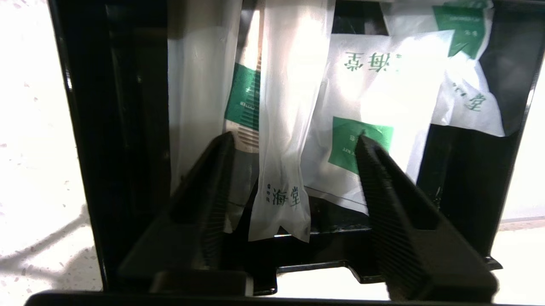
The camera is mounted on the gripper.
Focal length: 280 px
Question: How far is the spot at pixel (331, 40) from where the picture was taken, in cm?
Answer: 13.4 centimeters.

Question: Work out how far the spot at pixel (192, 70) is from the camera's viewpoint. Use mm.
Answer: 140 millimeters.

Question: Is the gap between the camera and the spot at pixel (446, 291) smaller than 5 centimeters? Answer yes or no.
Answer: No.

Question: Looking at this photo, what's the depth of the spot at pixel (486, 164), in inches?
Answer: 6.0 inches.

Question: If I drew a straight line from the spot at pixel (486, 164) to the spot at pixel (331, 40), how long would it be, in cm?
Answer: 11.1 centimeters.

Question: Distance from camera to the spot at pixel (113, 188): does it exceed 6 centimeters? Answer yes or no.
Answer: Yes.

